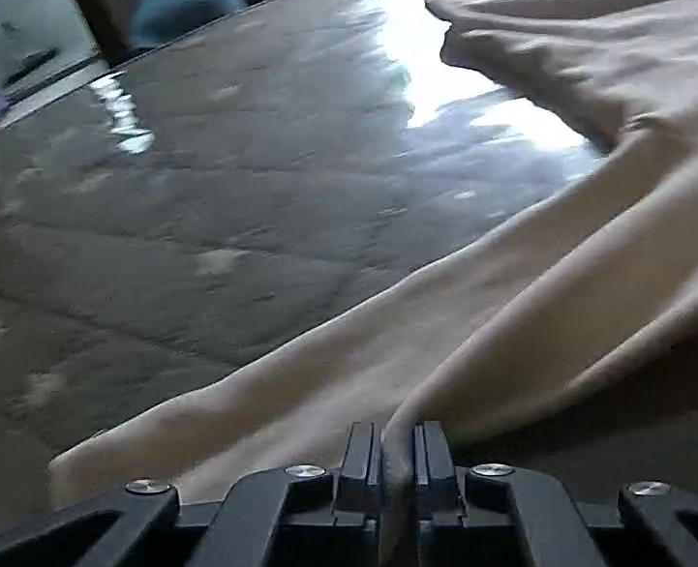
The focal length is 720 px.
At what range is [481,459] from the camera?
0.164 meters

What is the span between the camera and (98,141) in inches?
17.28

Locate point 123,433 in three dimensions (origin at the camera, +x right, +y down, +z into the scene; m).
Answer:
(-0.064, 0.042, 0.194)

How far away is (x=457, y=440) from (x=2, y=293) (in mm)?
253

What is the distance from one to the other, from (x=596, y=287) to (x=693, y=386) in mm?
36

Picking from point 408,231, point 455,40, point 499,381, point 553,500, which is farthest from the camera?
point 455,40

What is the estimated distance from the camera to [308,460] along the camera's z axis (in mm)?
166

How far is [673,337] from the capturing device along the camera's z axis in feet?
0.539

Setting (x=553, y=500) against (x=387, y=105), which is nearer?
(x=553, y=500)

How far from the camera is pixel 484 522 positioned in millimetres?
102

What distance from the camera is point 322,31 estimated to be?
17.83 inches

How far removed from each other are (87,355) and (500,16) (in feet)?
0.898

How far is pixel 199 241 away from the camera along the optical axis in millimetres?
293

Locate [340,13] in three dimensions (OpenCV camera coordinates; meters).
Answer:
(-0.008, -0.187, 0.474)

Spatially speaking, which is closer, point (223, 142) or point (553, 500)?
point (553, 500)

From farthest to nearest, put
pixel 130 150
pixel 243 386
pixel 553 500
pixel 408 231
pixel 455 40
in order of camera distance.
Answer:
1. pixel 130 150
2. pixel 455 40
3. pixel 408 231
4. pixel 243 386
5. pixel 553 500

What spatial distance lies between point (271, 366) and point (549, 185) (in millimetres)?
117

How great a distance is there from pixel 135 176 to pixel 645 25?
0.900 ft

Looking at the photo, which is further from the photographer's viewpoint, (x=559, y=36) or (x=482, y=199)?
(x=559, y=36)

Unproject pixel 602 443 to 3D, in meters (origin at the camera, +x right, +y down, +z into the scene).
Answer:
(0.059, 0.038, 0.160)

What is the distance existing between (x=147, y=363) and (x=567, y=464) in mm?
147

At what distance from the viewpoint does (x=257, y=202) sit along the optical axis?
0.989ft

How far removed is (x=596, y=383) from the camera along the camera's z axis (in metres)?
0.166
